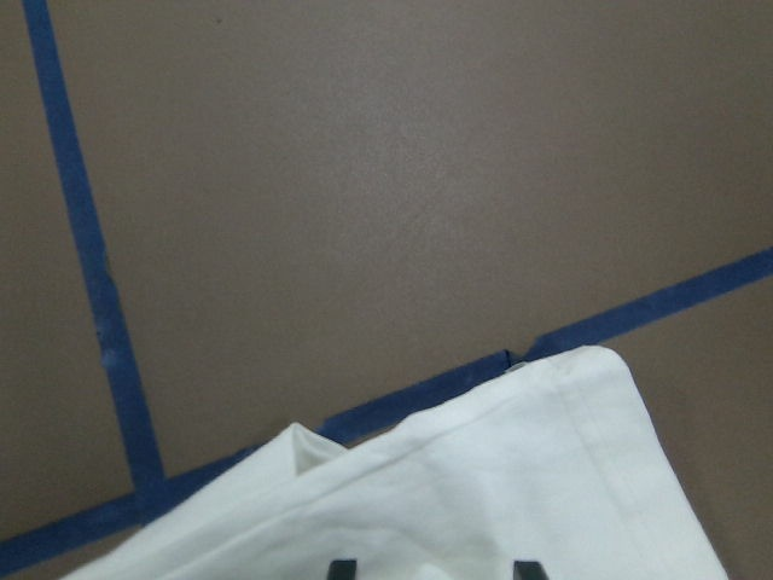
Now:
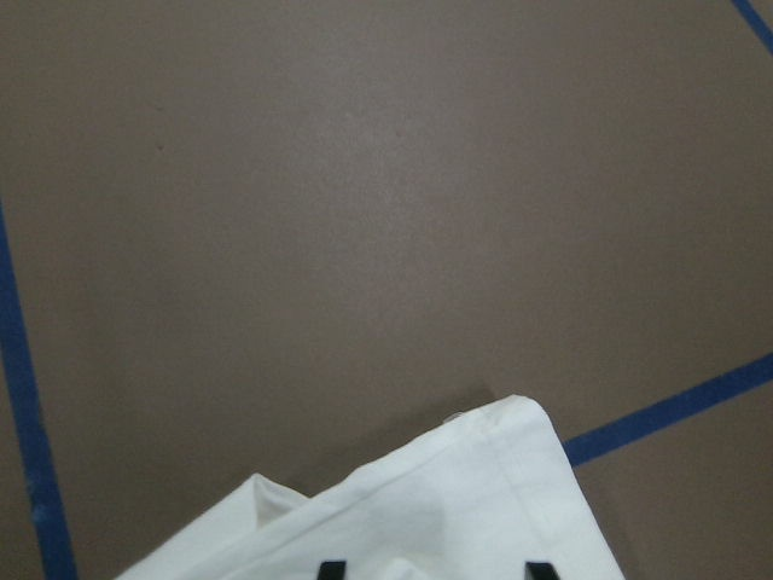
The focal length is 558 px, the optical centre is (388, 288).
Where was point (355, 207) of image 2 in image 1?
[419, 74]
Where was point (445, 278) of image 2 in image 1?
[515, 141]
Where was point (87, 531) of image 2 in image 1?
[158, 376]
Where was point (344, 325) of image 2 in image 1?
[413, 185]
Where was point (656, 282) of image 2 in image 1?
[737, 145]
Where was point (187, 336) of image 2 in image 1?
[253, 194]
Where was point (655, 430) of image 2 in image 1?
[745, 286]
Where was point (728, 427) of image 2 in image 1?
out of view
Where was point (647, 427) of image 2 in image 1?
[737, 282]
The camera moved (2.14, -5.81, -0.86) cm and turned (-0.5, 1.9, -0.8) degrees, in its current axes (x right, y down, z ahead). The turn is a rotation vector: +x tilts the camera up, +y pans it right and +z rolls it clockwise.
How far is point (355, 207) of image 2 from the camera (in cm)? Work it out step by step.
Match in image 1: (419, 74)
Lens distortion: small
With the camera's turn undone = (419, 74) rotated by (0.5, -1.9, 0.8) degrees = (404, 69)
Shift in y = 69 − 207 = -138 px
Pixels from centre = 69 − 288 = -219 px
Depth = (focal length × move down − pixels from centre × move ahead) ÷ shift = (558 × (-5.81) − (-219) × (-0.86)) ÷ (-138) = (-3241.98 − 188.34) ÷ (-138) = -3430.32 ÷ (-138) = 24.9 cm
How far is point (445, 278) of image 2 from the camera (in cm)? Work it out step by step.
Match in image 1: (515, 141)
Lens distortion: small
With the camera's turn undone = (515, 141) rotated by (0.5, -1.9, 0.8) degrees = (498, 138)
Shift in y = 138 − 278 = -140 px
Pixels from centre = 138 − 288 = -150 px
Depth = (focal length × move down − pixels from centre × move ahead) ÷ shift = (558 × (-5.81) − (-150) × (-0.86)) ÷ (-140) = (-3241.98 − 129) ÷ (-140) = -3370.98 ÷ (-140) = 24.1 cm
